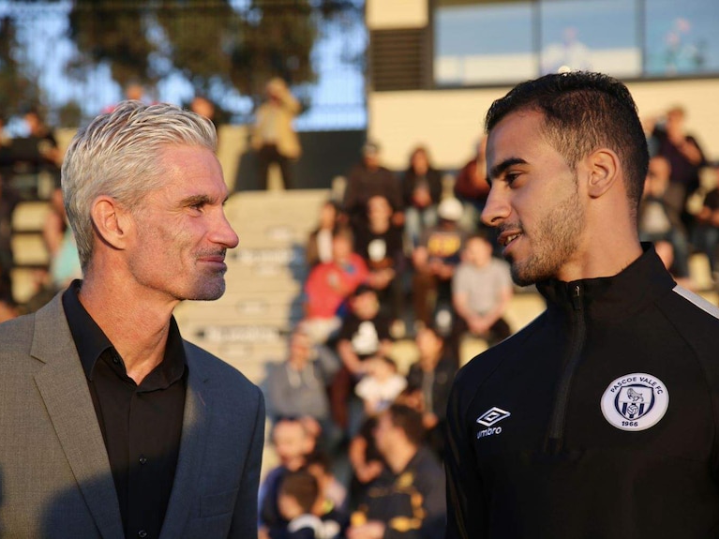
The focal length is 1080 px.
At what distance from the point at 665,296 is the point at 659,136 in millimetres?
10226

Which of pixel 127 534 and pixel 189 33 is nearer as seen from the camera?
pixel 127 534

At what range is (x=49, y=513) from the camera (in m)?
2.88

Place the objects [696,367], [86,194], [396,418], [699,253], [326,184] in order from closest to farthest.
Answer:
[696,367]
[86,194]
[396,418]
[699,253]
[326,184]

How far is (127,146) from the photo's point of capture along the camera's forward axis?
3074 millimetres

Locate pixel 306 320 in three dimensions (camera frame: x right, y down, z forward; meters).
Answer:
(-0.56, 0.53, 11.36)

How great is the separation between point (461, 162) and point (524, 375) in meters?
12.7

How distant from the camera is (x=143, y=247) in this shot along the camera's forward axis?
3.11 meters

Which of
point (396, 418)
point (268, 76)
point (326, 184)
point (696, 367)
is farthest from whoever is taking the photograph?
point (268, 76)

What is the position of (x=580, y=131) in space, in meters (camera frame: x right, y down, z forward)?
(0.61, -0.38, 2.96)

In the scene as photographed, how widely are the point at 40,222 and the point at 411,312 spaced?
242 inches

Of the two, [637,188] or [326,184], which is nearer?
[637,188]

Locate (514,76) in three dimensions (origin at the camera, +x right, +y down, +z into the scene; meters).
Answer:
(2.24, -2.79, 15.63)

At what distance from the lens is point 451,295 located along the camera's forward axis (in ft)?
36.2

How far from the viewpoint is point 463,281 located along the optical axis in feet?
34.4

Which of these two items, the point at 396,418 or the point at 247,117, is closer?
the point at 396,418

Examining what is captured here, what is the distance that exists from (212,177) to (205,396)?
655mm

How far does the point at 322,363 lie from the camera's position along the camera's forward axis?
10.3 meters

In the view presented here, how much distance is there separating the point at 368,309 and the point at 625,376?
7.73m

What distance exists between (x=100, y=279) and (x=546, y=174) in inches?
51.7

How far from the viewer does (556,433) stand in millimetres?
2750

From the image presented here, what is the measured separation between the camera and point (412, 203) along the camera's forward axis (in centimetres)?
1238

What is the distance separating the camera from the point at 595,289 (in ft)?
9.50
